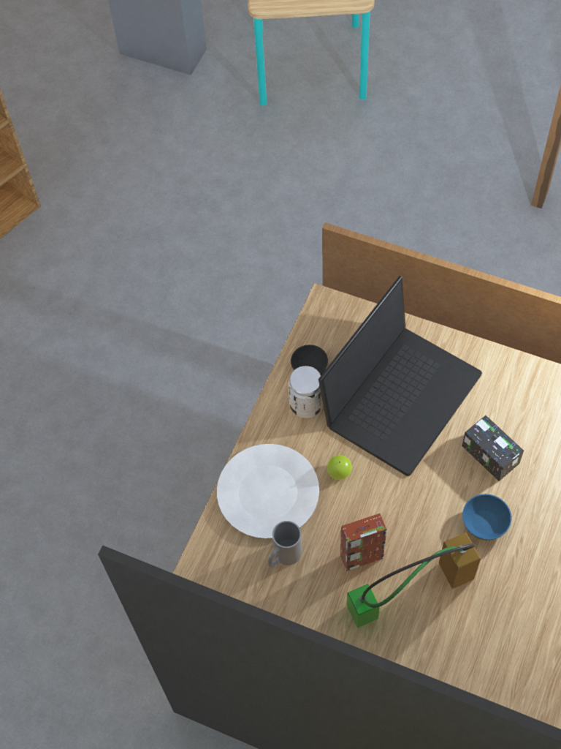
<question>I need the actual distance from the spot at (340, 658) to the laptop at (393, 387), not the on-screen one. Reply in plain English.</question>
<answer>Between the spot at (340, 658) and the laptop at (393, 387), the distance is 1.0 m.</answer>
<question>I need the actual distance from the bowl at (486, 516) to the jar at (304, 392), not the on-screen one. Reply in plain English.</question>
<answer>Between the bowl at (486, 516) and the jar at (304, 392), the distance is 0.5 m.</answer>
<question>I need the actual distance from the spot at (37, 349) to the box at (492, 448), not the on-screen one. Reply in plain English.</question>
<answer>Between the spot at (37, 349) and the box at (492, 448), the distance is 1.8 m.</answer>
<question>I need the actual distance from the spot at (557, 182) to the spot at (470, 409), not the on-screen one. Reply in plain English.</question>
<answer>Between the spot at (557, 182) and the spot at (470, 409), the distance is 1.6 m.</answer>
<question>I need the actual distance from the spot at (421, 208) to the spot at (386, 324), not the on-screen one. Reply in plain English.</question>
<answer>Between the spot at (421, 208) and the spot at (386, 324), the distance is 1.3 m.</answer>
